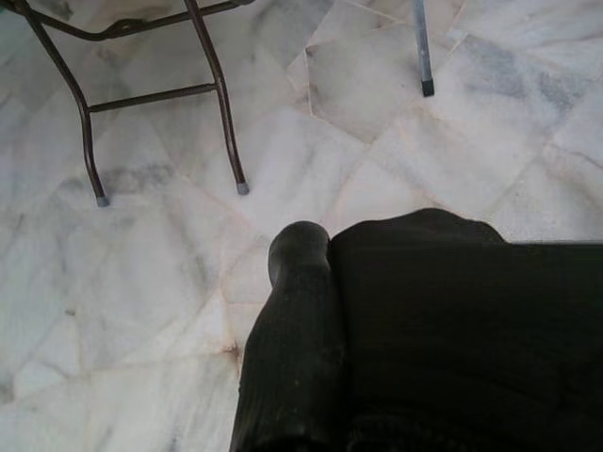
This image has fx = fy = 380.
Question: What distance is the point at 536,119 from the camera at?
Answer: Approximately 70.5cm.

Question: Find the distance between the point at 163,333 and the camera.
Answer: Approximately 83.2cm.

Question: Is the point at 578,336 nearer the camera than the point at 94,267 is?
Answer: Yes.

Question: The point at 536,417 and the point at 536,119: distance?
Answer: Approximately 78.2cm.

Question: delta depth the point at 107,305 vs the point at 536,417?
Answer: Approximately 82.9cm.

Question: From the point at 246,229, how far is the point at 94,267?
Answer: Approximately 43.1cm.

